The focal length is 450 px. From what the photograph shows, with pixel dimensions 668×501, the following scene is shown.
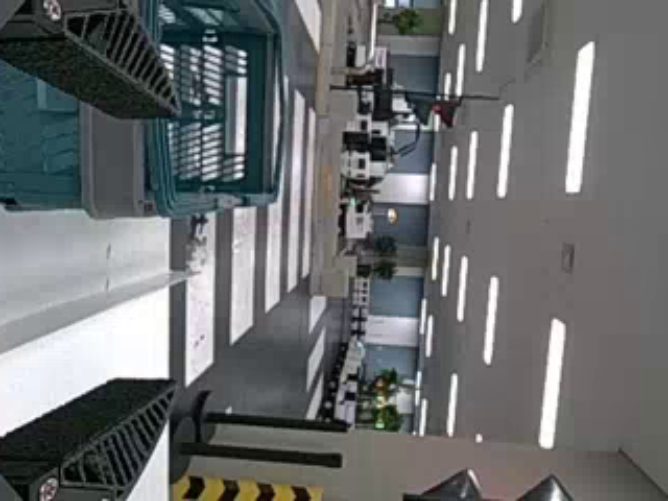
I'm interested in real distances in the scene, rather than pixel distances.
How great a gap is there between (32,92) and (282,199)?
4.397m

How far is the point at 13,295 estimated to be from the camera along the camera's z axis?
36.1 cm

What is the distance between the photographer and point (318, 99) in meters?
6.246

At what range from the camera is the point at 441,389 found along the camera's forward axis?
1020.9cm

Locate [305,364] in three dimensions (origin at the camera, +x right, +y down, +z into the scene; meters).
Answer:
(-0.412, 1.684, 6.724)

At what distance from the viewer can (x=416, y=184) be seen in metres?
13.891

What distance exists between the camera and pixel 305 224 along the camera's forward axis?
235.33 inches

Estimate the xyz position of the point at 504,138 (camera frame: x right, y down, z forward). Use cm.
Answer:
(241.7, -159.0, 633.0)

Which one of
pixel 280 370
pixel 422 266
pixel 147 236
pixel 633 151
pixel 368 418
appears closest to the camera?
pixel 147 236

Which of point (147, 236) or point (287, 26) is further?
point (287, 26)

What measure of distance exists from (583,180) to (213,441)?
3.500 meters

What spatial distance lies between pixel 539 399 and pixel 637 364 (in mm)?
1825

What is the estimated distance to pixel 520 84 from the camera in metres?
5.768

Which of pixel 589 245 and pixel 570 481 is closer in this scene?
pixel 570 481

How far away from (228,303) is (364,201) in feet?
22.919

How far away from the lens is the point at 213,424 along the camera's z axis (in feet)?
9.502

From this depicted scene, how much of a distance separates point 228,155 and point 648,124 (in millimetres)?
3255

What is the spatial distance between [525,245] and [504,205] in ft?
3.833

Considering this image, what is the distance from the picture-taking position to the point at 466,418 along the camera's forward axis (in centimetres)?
767.2

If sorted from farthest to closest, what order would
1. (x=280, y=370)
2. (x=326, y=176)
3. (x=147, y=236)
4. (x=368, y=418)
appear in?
(x=368, y=418), (x=326, y=176), (x=280, y=370), (x=147, y=236)

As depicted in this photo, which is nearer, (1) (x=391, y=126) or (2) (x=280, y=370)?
(2) (x=280, y=370)

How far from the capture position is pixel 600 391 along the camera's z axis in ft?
10.607

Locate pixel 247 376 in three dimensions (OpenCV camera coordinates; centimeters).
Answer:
(-71.2, 104.3, 376.3)
